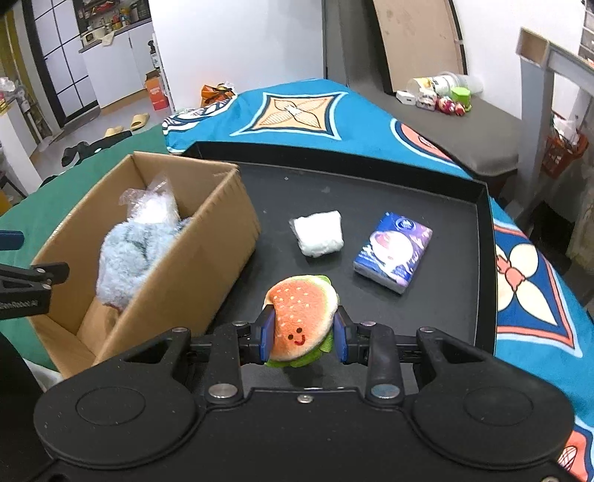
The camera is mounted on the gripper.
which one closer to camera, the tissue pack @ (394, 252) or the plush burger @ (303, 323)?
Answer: the plush burger
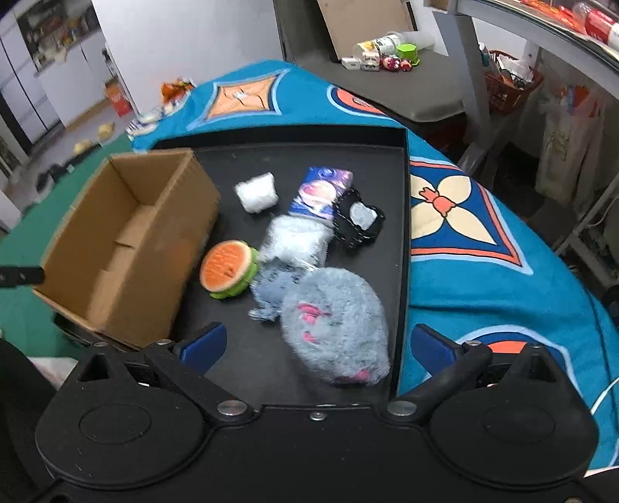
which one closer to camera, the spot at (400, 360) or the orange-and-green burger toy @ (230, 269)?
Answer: the spot at (400, 360)
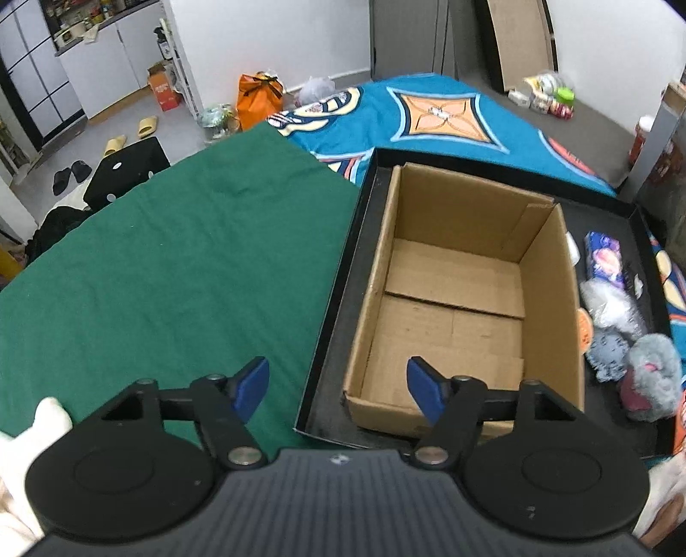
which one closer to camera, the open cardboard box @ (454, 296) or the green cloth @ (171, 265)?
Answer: the open cardboard box
